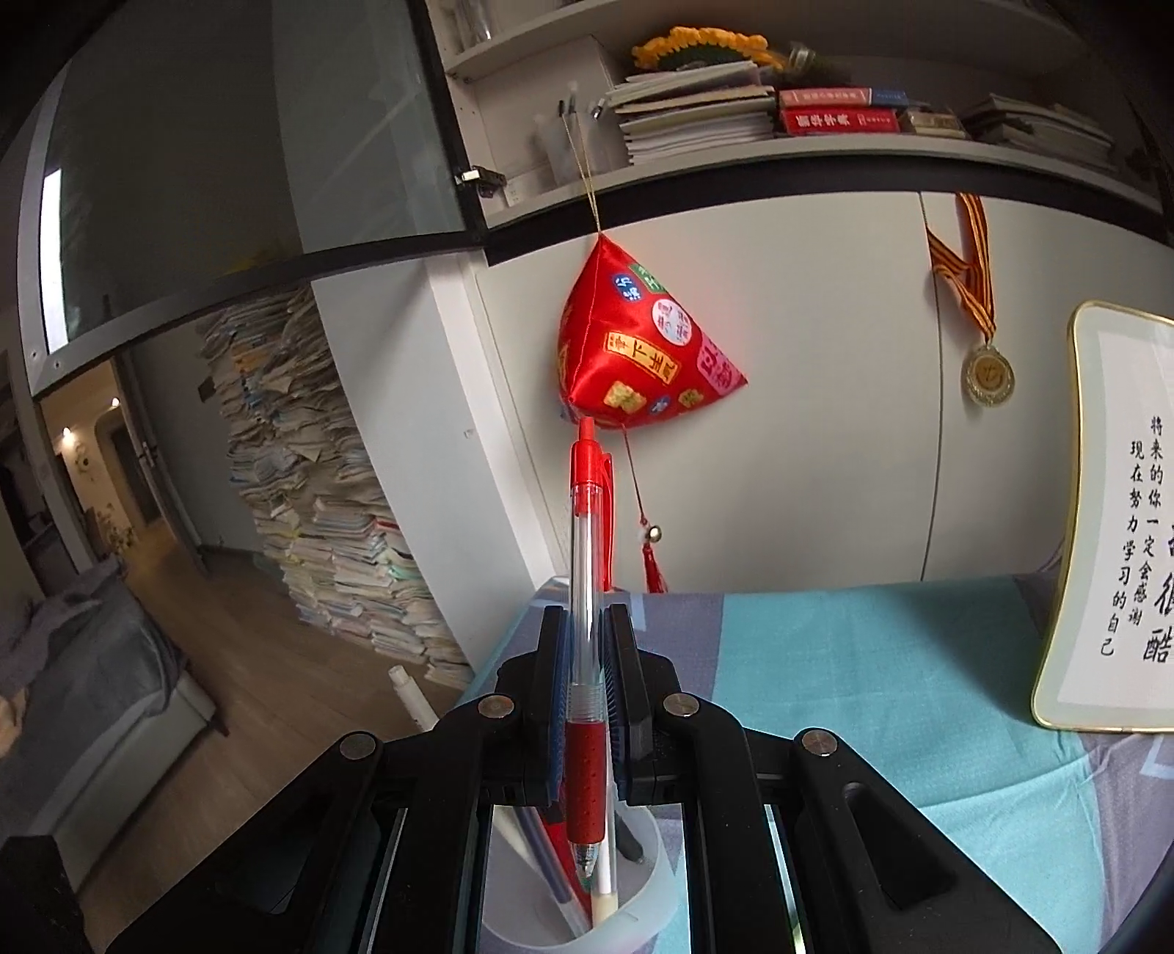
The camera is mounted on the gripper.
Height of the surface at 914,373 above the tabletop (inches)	4.5
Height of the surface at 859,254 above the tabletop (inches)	9.6
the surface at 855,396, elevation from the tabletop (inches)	3.6
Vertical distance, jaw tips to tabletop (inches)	6.0
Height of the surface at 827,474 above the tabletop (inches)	0.0
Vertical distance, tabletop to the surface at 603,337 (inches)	8.0
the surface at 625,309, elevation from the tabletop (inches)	8.7
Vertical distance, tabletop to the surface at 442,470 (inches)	2.7
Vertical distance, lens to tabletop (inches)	9.4
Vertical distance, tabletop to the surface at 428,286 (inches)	12.0
